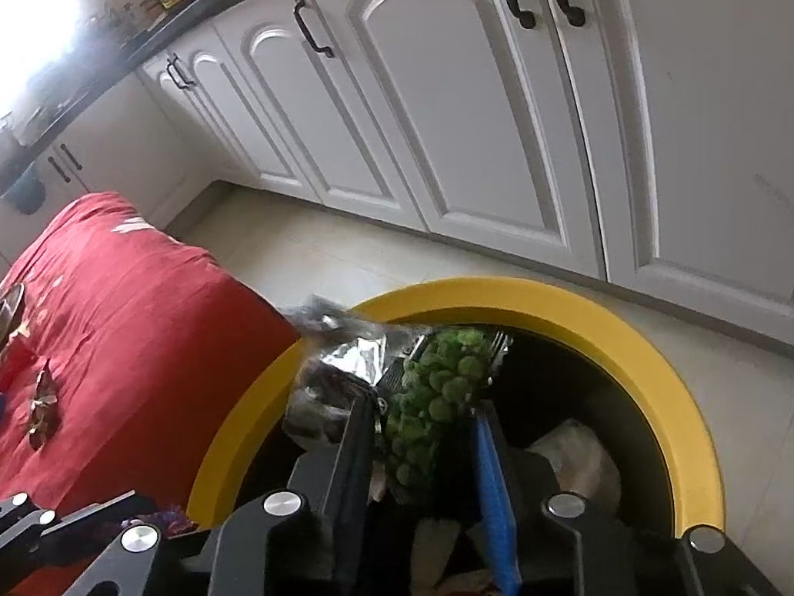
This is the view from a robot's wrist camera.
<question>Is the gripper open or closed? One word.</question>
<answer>Open</answer>
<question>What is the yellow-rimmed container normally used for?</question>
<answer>holding rubbish</answer>
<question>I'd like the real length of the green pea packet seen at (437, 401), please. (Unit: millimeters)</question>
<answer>42 millimeters</answer>
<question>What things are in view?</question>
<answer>yellow-rimmed bin, green-printed packet, red cloth, white cabinets, gripper</answer>
